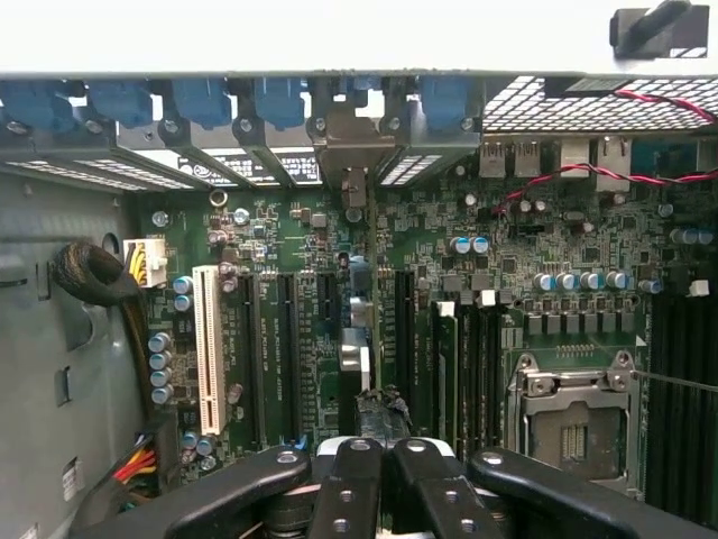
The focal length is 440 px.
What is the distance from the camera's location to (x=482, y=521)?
0.08 m

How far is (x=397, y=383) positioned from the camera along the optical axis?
0.24 m

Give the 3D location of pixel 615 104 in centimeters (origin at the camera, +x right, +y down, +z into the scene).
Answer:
(9.1, -6.0, 15.5)

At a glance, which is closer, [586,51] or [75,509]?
[586,51]

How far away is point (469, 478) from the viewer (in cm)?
9.7

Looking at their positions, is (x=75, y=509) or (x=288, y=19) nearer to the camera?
(x=288, y=19)

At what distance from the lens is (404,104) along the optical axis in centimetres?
12.1

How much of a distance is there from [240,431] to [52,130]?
0.17m

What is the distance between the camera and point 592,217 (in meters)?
0.24

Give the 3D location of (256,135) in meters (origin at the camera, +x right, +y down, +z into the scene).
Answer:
(-0.028, -0.038, 0.122)

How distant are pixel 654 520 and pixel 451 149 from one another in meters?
0.10

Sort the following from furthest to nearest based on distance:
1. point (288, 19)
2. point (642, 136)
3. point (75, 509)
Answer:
point (642, 136) → point (75, 509) → point (288, 19)

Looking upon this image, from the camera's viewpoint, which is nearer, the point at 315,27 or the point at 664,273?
the point at 315,27

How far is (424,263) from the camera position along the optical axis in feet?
0.77

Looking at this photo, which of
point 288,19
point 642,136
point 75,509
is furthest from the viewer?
point 642,136

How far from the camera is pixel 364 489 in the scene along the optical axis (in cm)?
8.8

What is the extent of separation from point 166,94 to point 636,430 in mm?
282

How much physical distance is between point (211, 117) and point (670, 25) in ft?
0.33

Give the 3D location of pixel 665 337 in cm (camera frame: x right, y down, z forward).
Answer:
(17.2, 3.5, 24.4)

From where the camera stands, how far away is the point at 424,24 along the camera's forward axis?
0.263 ft

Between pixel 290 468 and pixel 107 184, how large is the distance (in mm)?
156

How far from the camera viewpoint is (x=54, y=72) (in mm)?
79

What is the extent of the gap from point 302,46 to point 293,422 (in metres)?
0.20
